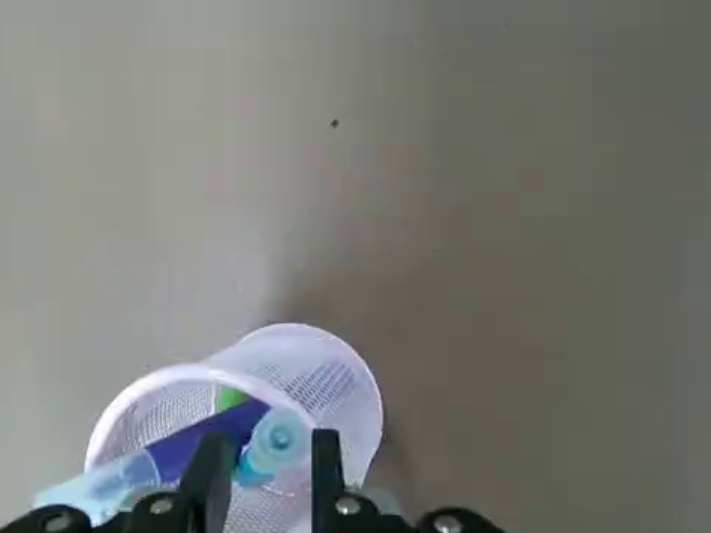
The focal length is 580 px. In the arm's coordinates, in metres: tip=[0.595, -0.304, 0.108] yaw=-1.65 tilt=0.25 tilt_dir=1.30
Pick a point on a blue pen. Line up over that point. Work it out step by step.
Blue pen: at (265, 442)
Spot straight below the gripper: (288, 438)
Offset right in the picture: about -0.007 m
Offset up in the picture: about -0.002 m
Picture right, in the arm's axes = (cos(yaw), sin(yaw)) = (cos(-1.65), sin(-1.65)) = (-0.079, -0.997)
Picture up, in the arm's axes = (-sin(yaw), cos(yaw)) = (0.997, -0.079)
Move = offset right * picture right + offset up * picture up = -0.007 * (-0.079, -0.997) + (-0.002) * (0.997, -0.079) = (-0.001, 0.007) m
New position = tip + move = (0.595, -0.304) + (-0.001, 0.007) = (0.594, -0.297) m
Length of the move = sqrt((-0.001)^2 + 0.007^2) = 0.007 m
Lined up to begin with (within 0.02 m)? 0.007 < 0.02, so yes
